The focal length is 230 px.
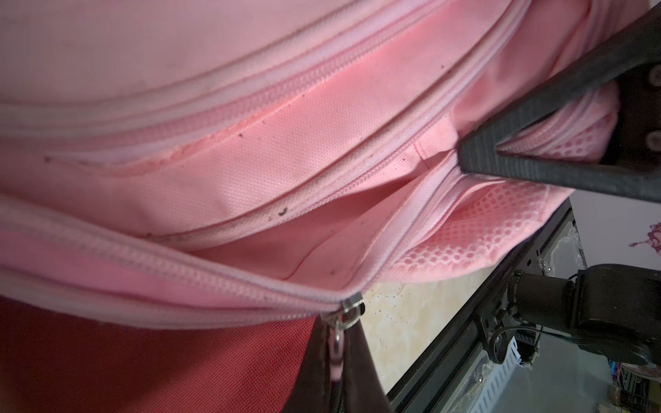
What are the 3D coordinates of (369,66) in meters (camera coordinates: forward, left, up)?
(0.076, -0.013, 0.042)

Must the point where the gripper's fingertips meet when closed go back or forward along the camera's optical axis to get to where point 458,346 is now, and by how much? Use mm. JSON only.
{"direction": "forward", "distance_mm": 186}

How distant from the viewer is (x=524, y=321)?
31.6 centimetres

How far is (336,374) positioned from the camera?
6.8 cm

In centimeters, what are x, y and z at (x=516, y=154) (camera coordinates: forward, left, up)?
(9.5, -7.7, 1.8)

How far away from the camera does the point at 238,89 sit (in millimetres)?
64

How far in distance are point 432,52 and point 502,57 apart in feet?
0.134

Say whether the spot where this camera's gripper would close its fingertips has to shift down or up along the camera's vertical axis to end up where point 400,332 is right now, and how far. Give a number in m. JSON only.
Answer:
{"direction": "down", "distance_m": 0.079}

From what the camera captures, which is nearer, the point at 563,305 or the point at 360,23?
the point at 360,23

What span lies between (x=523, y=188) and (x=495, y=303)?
0.935ft

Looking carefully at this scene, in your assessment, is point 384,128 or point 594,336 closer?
point 384,128

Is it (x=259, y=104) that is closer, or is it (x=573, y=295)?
(x=259, y=104)

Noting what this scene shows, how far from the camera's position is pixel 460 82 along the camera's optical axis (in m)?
0.089

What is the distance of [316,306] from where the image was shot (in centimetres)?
8.0

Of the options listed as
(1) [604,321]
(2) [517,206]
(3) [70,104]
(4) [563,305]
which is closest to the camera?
(3) [70,104]

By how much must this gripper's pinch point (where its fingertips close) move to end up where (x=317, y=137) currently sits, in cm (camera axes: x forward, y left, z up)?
(-2.0, 0.4, 7.0)

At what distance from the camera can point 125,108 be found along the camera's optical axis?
62 mm

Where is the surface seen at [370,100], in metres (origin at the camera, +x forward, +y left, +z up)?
(0.077, -0.013, 0.032)

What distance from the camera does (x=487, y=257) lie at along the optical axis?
11.1cm

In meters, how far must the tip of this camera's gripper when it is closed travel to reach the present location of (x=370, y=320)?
0.148

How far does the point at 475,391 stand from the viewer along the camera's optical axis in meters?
0.286

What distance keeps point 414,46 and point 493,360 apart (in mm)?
373

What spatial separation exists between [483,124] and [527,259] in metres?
0.402

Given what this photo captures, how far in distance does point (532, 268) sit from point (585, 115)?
404 mm

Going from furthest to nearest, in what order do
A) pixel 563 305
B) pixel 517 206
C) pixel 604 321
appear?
pixel 563 305
pixel 604 321
pixel 517 206

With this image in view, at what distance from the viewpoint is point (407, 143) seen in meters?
0.088
